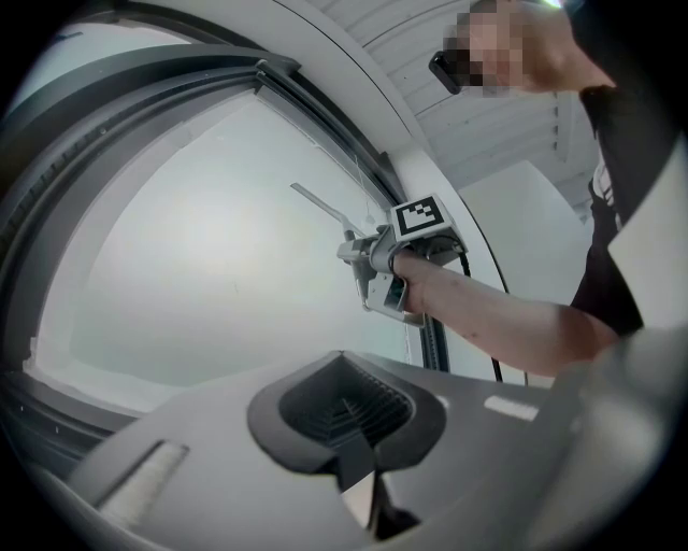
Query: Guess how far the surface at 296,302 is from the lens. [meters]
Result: Along the camera's viewing axis, the surface at 296,302 is 0.243 meters out.
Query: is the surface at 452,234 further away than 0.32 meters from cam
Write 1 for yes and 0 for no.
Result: 0
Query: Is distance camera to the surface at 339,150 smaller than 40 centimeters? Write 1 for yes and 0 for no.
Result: 0
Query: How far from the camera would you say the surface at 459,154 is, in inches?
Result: The surface at 459,154 lies at roughly 49.4 inches from the camera.
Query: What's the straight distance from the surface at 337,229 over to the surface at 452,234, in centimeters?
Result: The actual distance between the surface at 337,229 and the surface at 452,234 is close to 28.4 centimeters.
